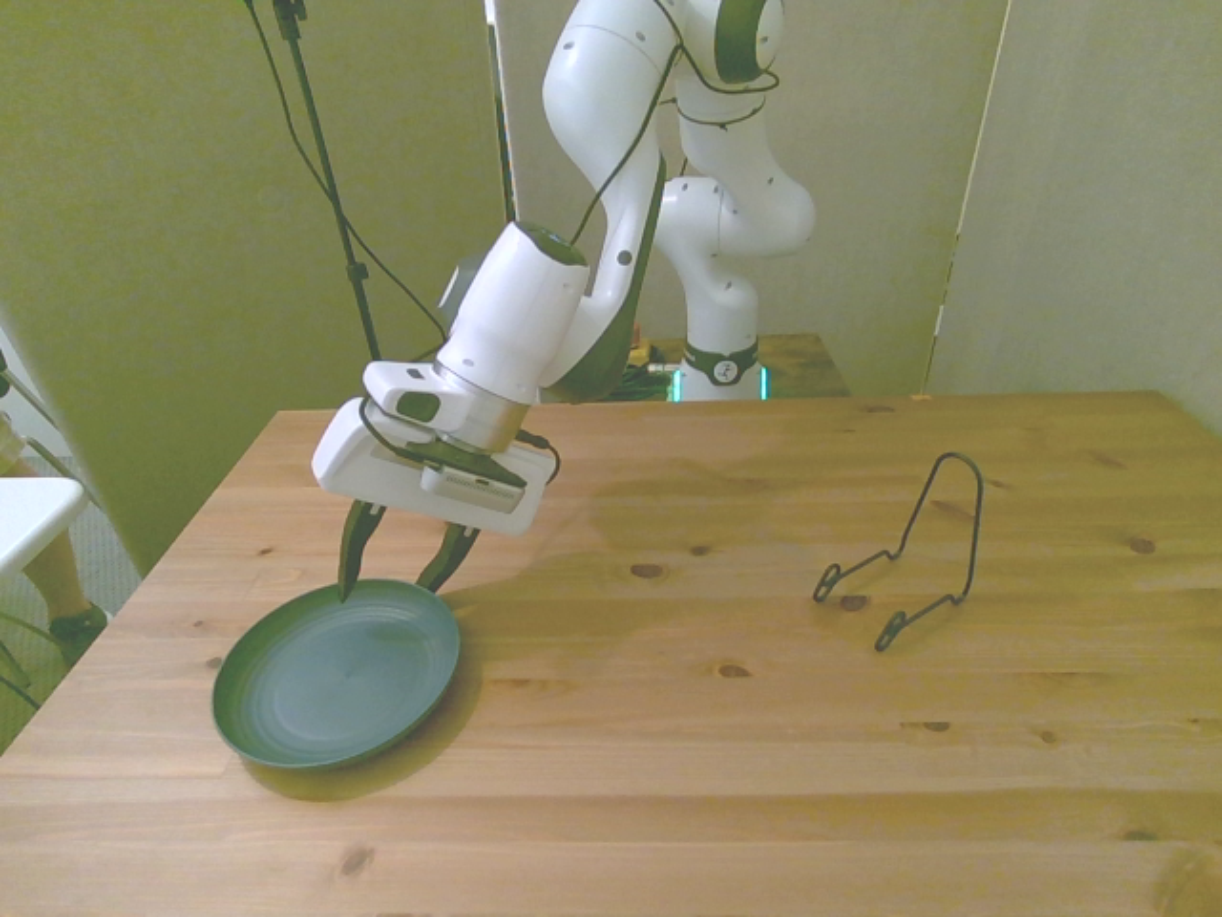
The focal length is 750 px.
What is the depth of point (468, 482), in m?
0.639
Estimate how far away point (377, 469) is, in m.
0.588
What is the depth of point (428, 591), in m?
0.672
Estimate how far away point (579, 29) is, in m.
0.671
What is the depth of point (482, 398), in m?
0.586
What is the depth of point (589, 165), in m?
0.712
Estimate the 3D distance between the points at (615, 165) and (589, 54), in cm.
9.4
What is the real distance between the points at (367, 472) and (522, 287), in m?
0.187
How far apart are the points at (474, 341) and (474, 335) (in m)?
0.004
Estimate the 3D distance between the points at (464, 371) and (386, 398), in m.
0.064
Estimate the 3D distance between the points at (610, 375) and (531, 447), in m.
0.097
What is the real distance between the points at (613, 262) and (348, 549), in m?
0.351
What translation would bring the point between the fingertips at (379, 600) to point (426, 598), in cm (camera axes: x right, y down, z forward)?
3.9, 0.1, 1.3
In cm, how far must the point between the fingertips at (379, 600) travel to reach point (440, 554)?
6.5
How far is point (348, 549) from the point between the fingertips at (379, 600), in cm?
7.0
